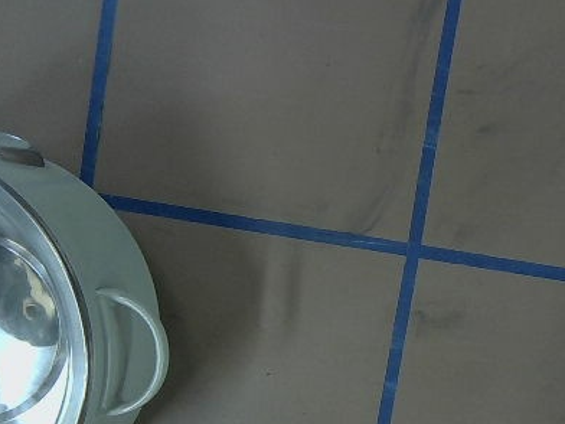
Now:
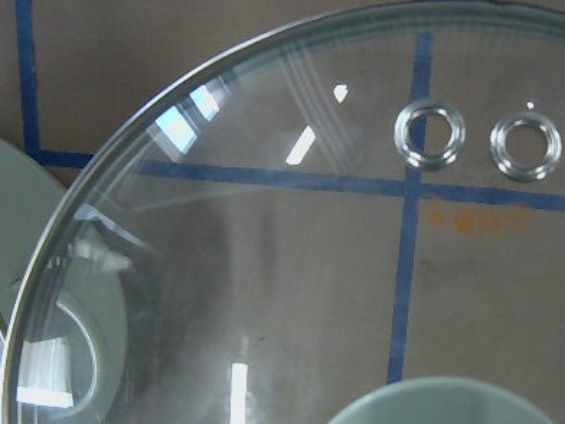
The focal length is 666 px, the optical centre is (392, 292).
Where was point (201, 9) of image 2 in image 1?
[252, 91]
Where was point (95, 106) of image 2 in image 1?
[149, 159]
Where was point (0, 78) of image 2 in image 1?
[68, 129]
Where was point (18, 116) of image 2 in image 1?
[78, 161]
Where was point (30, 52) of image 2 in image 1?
[100, 110]
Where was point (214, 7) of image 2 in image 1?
[263, 91]
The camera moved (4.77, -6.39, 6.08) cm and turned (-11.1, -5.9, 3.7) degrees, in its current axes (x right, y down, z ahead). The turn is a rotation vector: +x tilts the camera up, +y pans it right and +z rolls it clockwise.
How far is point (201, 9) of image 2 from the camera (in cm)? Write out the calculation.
Match in image 1: (252, 91)
Lens distortion: small
With the camera's turn undone = (252, 91) rotated by (11.1, 5.9, -3.7) degrees = (296, -47)
Shift in x = 296 - 201 = 95 px
Pixels from centre = 296 - 392 = -96 px
Depth = (focal length · move right - pixels from centre · move ahead) / shift = (666 · 4.77 - (-96) · 6.08) / 95 = (3176.82 - (-583.68)) / 95 = 3760.5 / 95 = 39.6 cm
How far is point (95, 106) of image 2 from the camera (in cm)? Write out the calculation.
Match in image 1: (149, 159)
Lens distortion: small
With the camera's turn undone = (149, 159) rotated by (11.1, 5.9, -3.7) degrees = (201, 39)
Shift in x = 201 - 95 = 106 px
Pixels from centre = 201 - 392 = -191 px
Depth = (focal length · move right - pixels from centre · move ahead) / shift = (666 · 4.77 - (-191) · 6.08) / 106 = (3176.82 - (-1161.28)) / 106 = 4338.1 / 106 = 40.9 cm
